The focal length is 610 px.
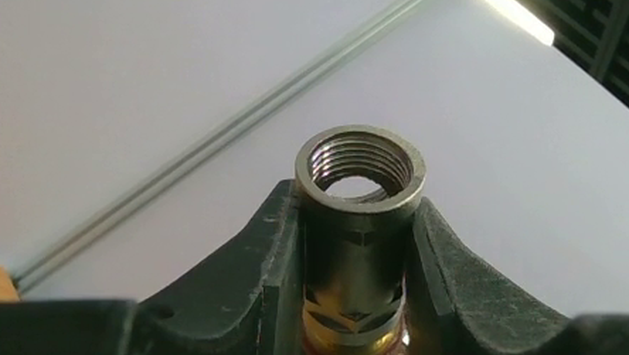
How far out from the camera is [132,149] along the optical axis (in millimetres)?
969

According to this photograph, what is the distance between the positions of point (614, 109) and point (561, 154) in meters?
0.123

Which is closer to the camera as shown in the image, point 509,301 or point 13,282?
point 509,301

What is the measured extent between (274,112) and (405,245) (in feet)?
3.154

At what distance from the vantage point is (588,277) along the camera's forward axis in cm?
86.9

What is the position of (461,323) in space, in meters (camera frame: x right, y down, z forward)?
(0.018, 0.017, 0.073)

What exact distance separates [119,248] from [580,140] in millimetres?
768

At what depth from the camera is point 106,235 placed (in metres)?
1.047

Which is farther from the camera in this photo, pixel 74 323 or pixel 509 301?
pixel 509 301

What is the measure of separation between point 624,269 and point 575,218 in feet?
0.322

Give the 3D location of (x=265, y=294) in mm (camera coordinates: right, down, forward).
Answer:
(-7, 16, 87)

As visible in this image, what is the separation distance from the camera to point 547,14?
2.891m

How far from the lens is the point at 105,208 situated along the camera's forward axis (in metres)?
1.034

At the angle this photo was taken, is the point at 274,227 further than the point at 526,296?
Yes

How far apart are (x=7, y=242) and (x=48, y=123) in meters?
0.232

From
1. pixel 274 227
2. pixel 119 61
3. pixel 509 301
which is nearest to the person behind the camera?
pixel 509 301

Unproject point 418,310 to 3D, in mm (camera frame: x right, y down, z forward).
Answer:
(18, 23, 108)

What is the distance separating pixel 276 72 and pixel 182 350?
40.29 inches

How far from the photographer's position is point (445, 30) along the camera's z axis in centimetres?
107.1

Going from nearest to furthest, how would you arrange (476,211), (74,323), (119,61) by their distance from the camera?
(74,323) → (119,61) → (476,211)

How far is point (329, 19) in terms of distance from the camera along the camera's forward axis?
1.024 meters

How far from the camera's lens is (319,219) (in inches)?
4.77

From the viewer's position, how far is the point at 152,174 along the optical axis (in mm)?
1047
